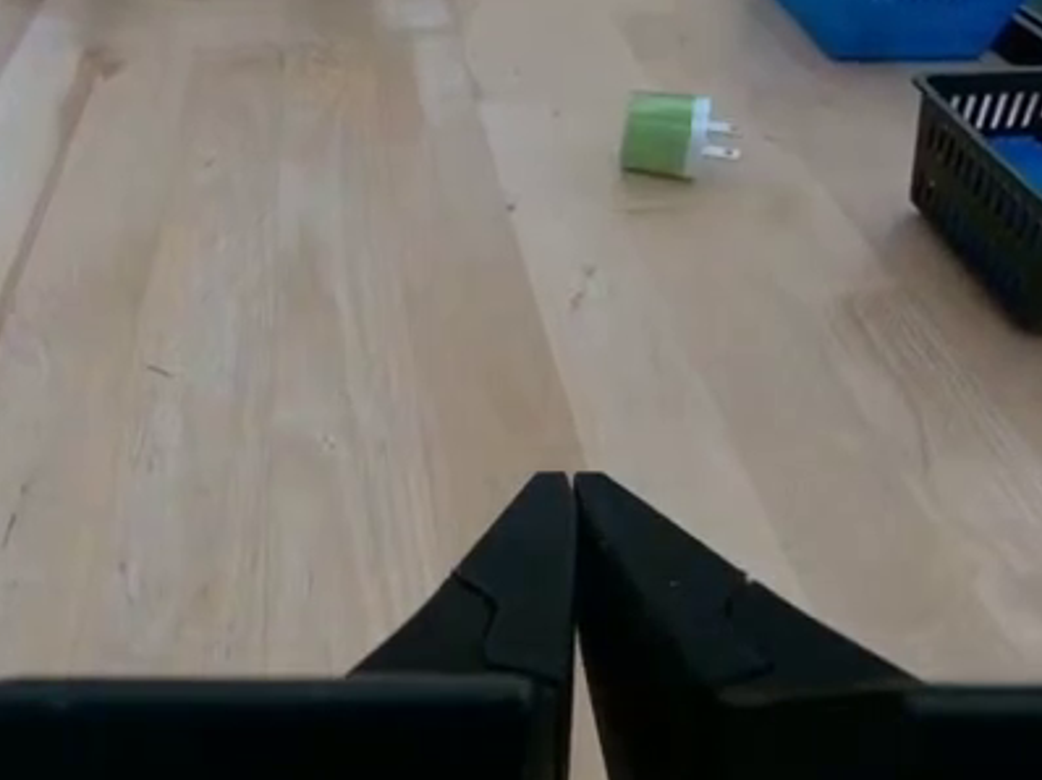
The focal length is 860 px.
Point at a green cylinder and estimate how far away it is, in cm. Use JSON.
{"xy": [663, 137], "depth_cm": 36.7}
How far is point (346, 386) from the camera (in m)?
0.282
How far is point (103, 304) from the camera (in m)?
0.308
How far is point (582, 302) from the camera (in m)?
0.314
